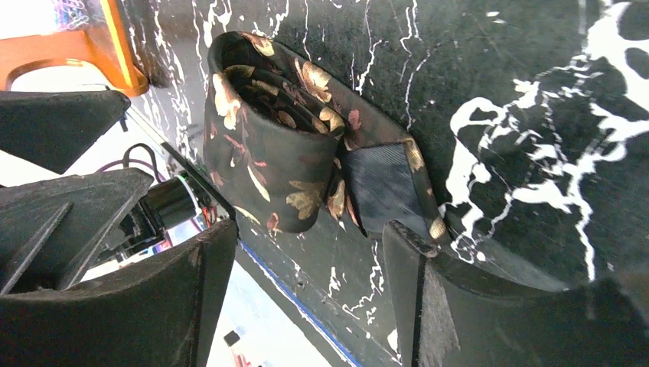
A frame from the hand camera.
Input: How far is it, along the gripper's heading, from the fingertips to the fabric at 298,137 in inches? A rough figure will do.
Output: The fabric at 298,137 is 1in ahead.
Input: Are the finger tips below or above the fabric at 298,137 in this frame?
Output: The finger tips appear below the fabric at 298,137 in the frame.
